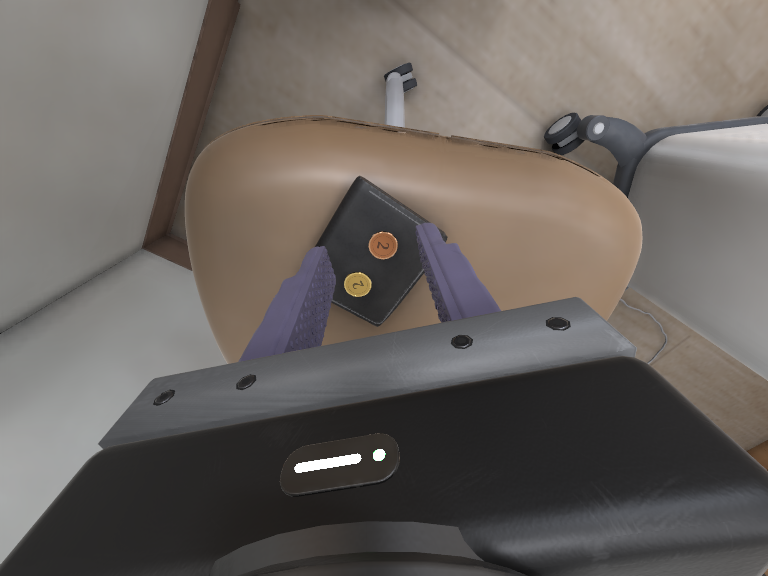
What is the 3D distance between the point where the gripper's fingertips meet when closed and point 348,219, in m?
0.082

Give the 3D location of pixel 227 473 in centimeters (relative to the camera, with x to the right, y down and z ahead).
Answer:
(-2.6, 3.1, 5.2)

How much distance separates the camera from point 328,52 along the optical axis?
0.666 m

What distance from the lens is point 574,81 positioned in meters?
0.707

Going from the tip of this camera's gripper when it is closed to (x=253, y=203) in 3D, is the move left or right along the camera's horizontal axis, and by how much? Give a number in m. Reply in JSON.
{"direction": "left", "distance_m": 0.103}

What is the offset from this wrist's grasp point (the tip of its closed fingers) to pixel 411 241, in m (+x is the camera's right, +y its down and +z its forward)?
(0.029, -0.019, 0.080)

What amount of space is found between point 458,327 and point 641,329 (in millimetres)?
1329

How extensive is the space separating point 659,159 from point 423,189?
639 mm

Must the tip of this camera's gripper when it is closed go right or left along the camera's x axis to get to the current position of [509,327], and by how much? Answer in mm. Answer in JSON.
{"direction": "right", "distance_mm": 34}

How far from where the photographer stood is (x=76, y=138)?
42.9 cm

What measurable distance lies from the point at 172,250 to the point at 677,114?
1294 millimetres

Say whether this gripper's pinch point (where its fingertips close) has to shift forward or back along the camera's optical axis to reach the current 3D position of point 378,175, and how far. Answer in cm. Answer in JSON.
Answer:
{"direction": "forward", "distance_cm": 7.6}

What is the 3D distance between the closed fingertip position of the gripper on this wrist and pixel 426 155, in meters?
0.132

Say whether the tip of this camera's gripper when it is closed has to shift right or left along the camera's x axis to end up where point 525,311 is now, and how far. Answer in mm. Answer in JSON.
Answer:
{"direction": "right", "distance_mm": 39}

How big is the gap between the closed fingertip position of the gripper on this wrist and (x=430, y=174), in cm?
12.0

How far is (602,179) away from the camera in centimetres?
29.8

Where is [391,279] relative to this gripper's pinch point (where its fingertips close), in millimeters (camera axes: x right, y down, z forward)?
(13, 12, 96)

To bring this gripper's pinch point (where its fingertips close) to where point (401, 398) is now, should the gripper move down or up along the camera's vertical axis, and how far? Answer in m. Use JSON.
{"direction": "down", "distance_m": 0.041}

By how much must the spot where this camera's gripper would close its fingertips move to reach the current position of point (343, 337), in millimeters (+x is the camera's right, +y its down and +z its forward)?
(-38, 73, 151)

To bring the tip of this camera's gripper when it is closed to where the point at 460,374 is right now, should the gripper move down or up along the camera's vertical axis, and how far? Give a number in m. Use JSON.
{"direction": "down", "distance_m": 0.037}
